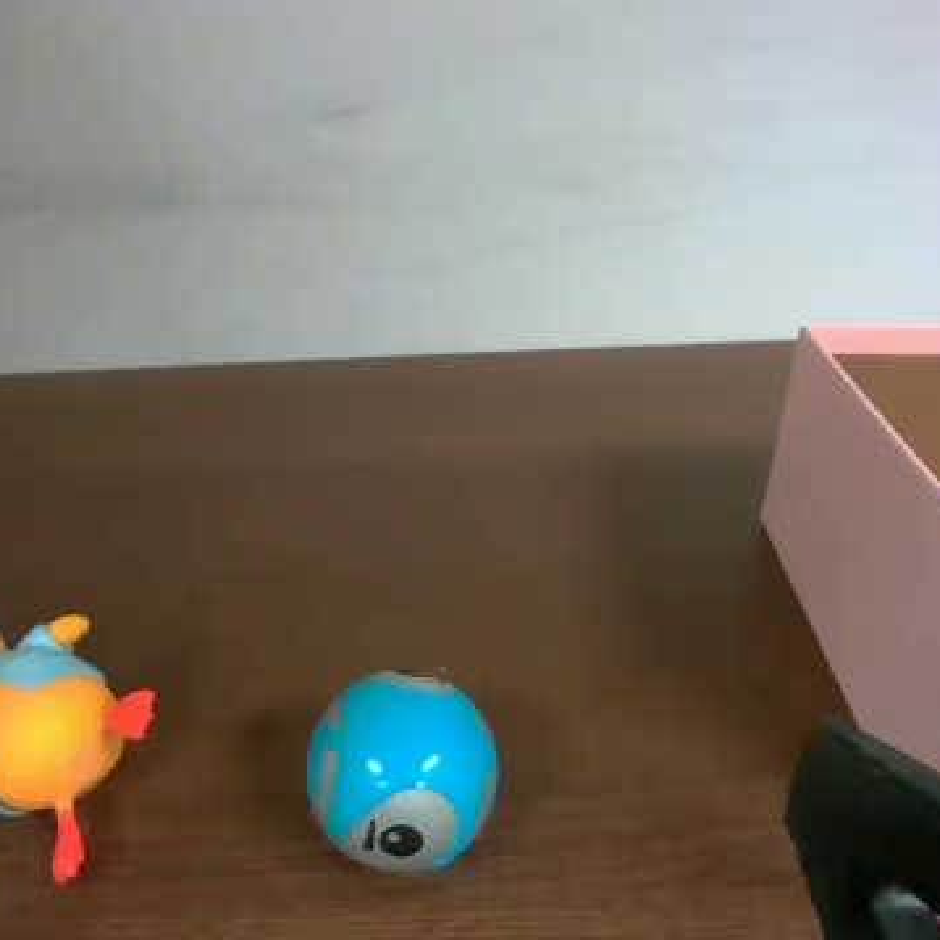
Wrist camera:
(1) If the ball is dragged toward the orange toy, which side of the ball trails, right or left?
[a] left [b] right
Solution: b
(2) If the robot was trying to centre the orange toy, did its aim overshoot to the left?
[a] yes [b] no
Solution: b
